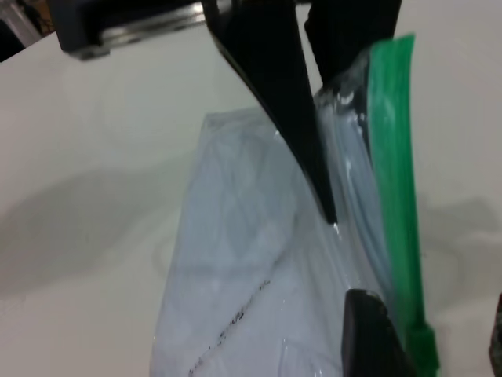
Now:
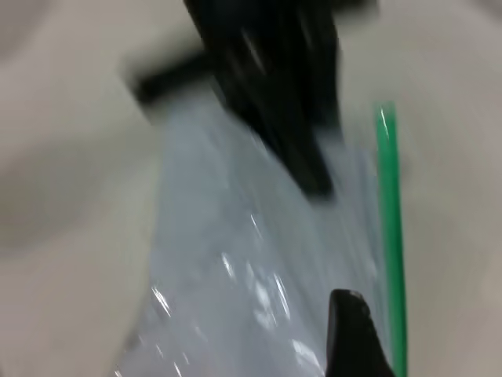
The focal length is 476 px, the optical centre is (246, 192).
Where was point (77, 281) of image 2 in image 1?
[93, 297]
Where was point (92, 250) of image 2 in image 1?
[115, 261]
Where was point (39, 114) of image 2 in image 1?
[82, 114]
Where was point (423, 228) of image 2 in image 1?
out of view
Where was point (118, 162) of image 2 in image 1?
[155, 162]
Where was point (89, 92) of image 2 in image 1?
[135, 90]
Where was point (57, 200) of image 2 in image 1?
[86, 204]
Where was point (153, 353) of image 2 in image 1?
out of view
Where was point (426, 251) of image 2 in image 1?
out of view
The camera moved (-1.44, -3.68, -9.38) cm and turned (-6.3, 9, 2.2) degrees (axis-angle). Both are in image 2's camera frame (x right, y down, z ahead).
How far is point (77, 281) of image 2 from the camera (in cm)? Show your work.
In image 1: (93, 297)
Lens distortion: small
Corrected for the turn = (93, 297) rotated by (6.3, -9, -2.2) degrees = (13, 256)
Disparity in x = 13 - 77 = -64 px
Pixels from centre = 13 - 246 = -233 px
Depth = (focal length · move right - pixels from centre · move ahead) / disparity = (476 · (-1.44) - (-233) · (-9.38)) / (-64) = (-685.44 - 2185.54) / (-64) = -2870.98 / (-64) = 44.9 cm
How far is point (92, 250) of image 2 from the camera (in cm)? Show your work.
In image 1: (115, 261)
Lens distortion: small
Corrected for the turn = (115, 261) rotated by (6.3, -9, -2.2) degrees = (34, 217)
Disparity in x = 34 - 92 = -58 px
Pixels from centre = 34 - 246 = -212 px
Depth = (focal length · move right - pixels from centre · move ahead) / disparity = (476 · (-1.44) - (-212) · (-9.38)) / (-58) = (-685.44 - 1988.56) / (-58) = -2674 / (-58) = 46.1 cm
